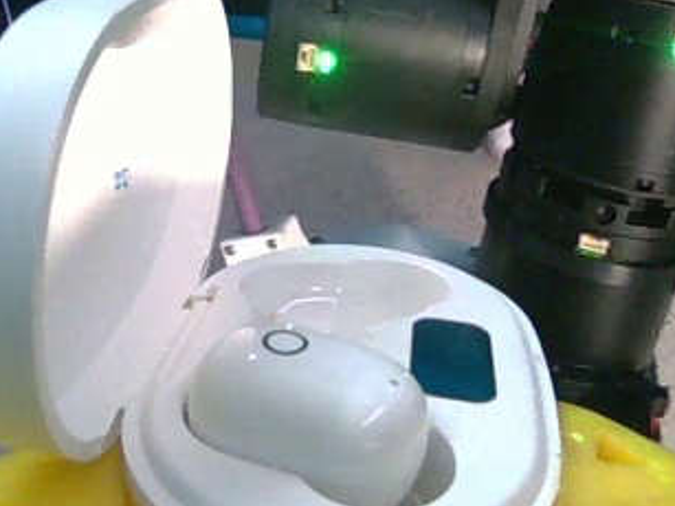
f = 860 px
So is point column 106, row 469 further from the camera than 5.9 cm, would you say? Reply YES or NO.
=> YES
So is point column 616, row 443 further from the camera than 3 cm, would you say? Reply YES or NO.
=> YES
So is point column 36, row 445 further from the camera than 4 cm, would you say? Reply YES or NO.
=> YES
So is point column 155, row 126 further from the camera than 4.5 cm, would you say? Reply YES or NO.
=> YES
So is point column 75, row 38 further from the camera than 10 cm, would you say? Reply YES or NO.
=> NO
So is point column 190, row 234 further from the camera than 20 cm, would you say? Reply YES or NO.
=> NO
